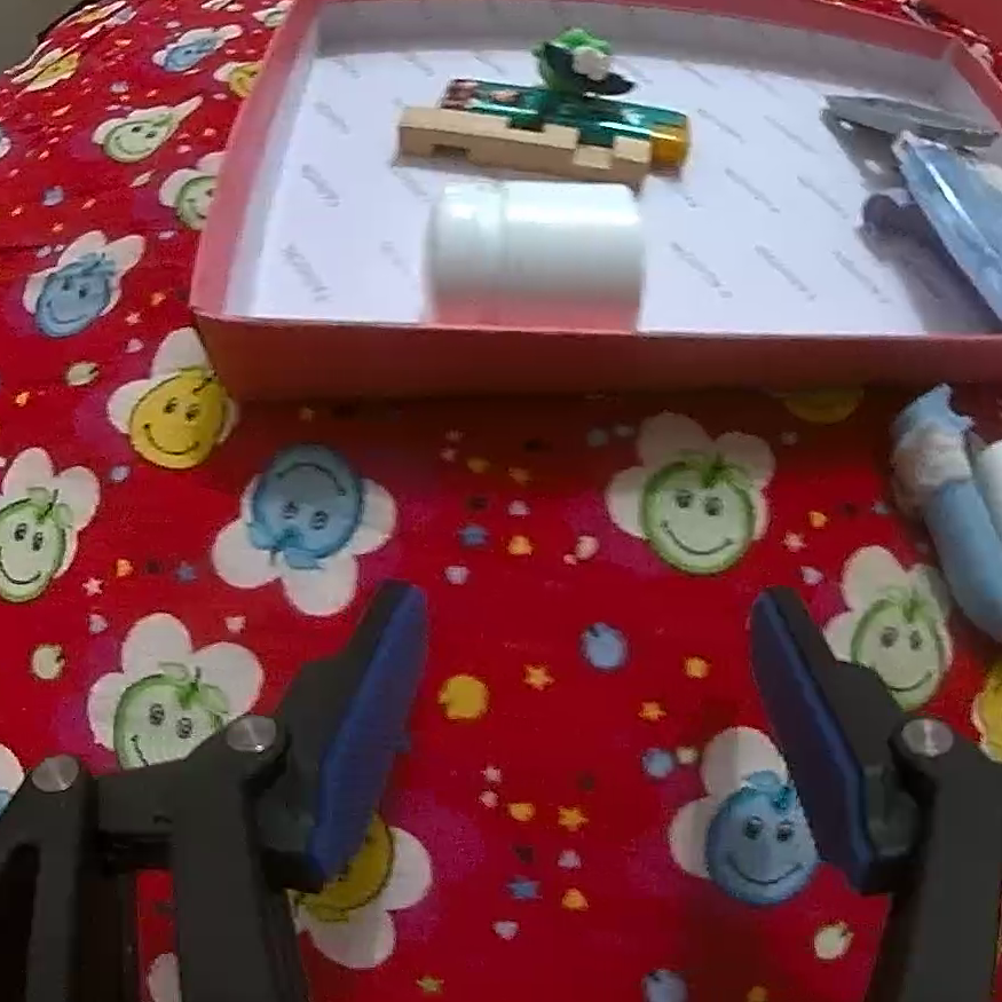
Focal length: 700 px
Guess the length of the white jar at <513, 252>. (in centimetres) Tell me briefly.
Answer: A ruler laid along the white jar at <513, 252> would read about 4.3cm.
